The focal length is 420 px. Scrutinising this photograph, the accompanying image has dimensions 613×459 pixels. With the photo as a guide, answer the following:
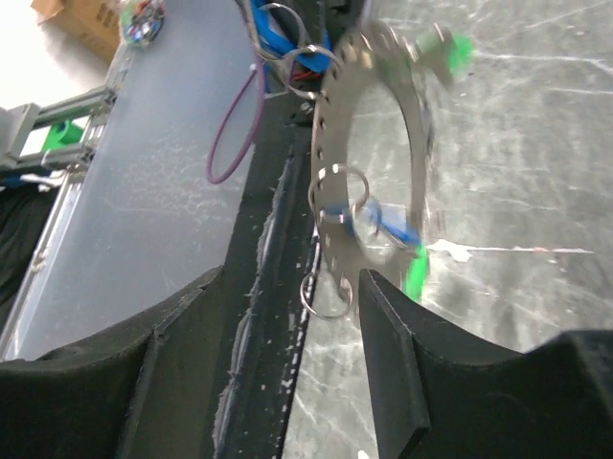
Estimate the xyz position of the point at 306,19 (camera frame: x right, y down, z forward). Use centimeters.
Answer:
(0.0, -7.3, 14.3)

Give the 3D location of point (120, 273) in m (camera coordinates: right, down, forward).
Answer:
(-0.252, 0.059, 0.562)

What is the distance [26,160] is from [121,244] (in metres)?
0.42

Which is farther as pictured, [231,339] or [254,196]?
[254,196]

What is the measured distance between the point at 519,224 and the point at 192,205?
1.240ft

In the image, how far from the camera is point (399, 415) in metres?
0.09

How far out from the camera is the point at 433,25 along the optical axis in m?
0.43

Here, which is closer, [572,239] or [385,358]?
[385,358]

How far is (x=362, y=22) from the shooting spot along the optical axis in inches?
19.10

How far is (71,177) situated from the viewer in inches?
29.41

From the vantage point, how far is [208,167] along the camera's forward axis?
1.766ft

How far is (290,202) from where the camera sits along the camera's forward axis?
0.44m

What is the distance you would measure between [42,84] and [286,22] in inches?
109.78

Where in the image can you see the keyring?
(374,163)

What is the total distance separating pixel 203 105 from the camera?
0.60 metres

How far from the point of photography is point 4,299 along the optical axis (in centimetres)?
87.9

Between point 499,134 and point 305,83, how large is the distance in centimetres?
23.3

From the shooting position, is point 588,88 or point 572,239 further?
point 588,88
